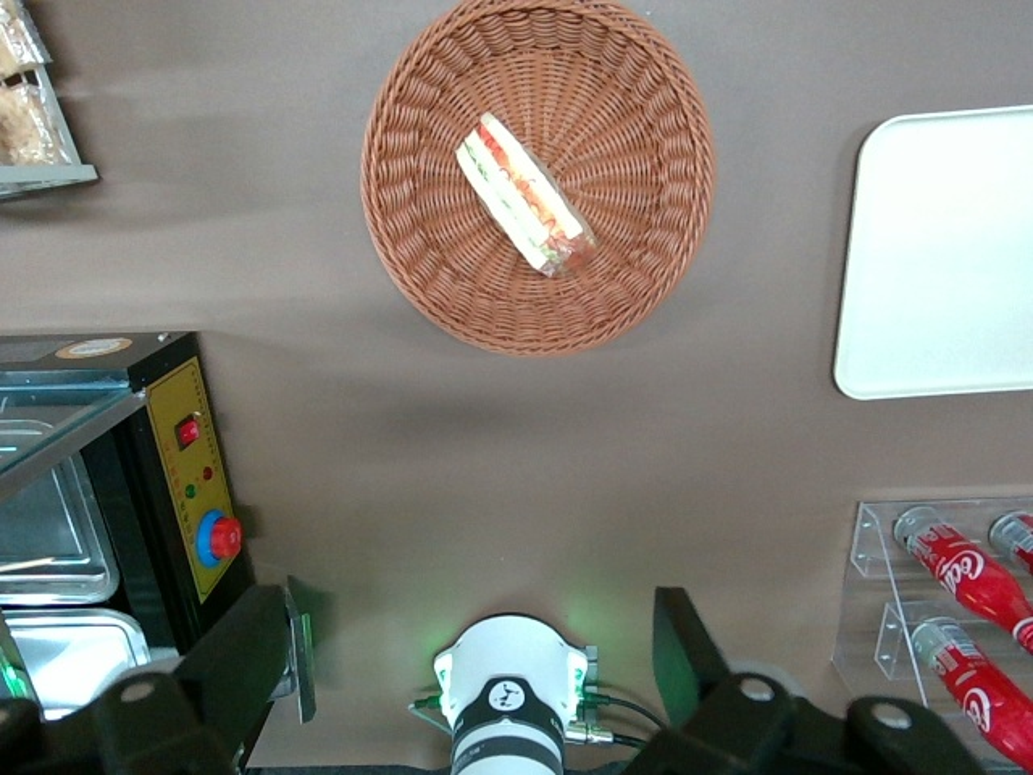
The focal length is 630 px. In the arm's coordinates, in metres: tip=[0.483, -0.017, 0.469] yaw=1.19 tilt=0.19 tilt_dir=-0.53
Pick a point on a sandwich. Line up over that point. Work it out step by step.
Sandwich: pixel (525, 194)
Where the gripper would land: (518, 284)
Gap right in the image ≈ 0.009 m
Gap up in the image ≈ 0.085 m
Image right, in the arm's axes = (cos(yaw), sin(yaw)) = (cos(1.19), sin(1.19)) = (0.372, 0.928)
Image up, in the arm's axes = (-sin(yaw), cos(yaw)) = (-0.928, 0.372)
Move = gap right × image right + gap up × image up = 0.009 × (0.372, 0.928) + 0.085 × (-0.928, 0.372) = (-0.076, 0.040) m
Target = tip + move = (0.483, -0.017) + (-0.076, 0.040) = (0.407, 0.023) m
Distance to move = √((-0.076)² + 0.040²) = 0.086 m
Lined up to begin with (within 0.02 m)? 0.086 ≥ 0.02, so no
